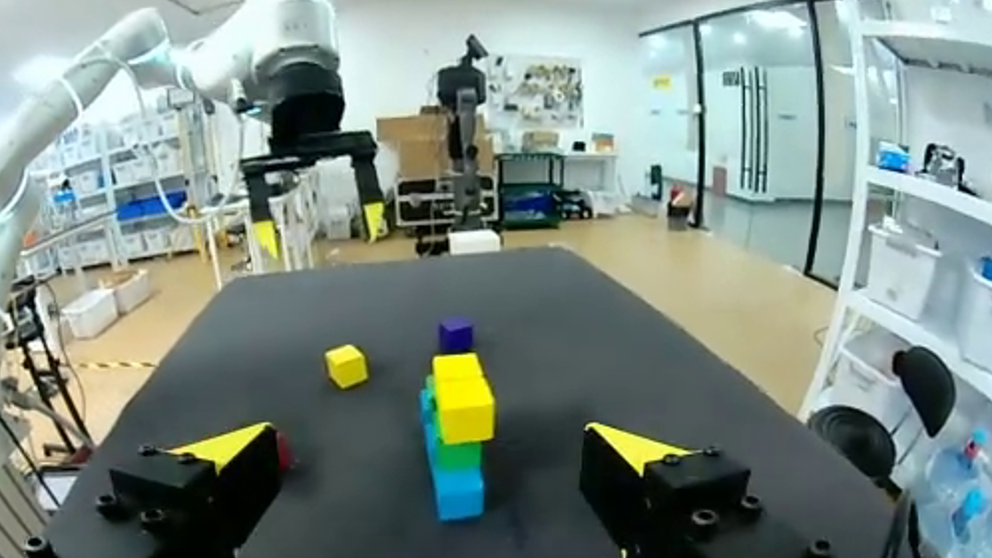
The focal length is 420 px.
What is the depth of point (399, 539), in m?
0.239
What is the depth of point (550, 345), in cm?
47.8
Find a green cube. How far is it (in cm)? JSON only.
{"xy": [453, 455], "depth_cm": 25.8}
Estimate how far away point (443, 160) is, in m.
3.846
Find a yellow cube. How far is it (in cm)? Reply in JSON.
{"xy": [465, 405], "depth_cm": 24.0}
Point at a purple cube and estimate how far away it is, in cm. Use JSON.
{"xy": [457, 331], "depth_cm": 46.8}
